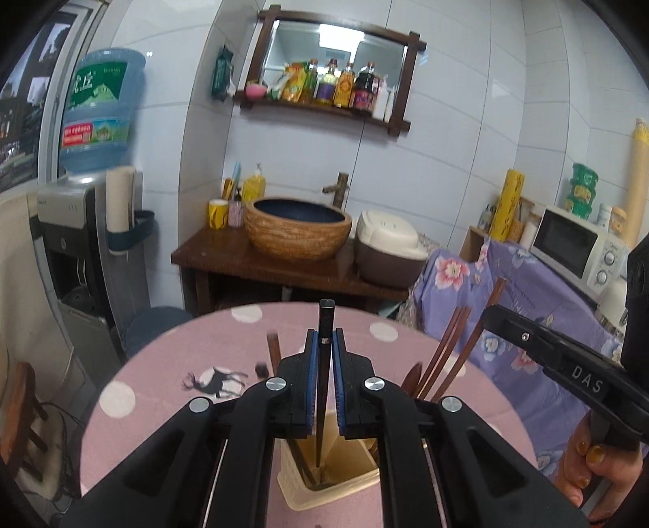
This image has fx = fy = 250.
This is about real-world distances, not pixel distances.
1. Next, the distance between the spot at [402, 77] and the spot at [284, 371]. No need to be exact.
122 cm
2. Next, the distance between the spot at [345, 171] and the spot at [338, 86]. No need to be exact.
39 cm
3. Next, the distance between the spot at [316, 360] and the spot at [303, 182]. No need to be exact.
107 cm
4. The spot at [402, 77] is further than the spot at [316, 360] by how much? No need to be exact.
72 cm
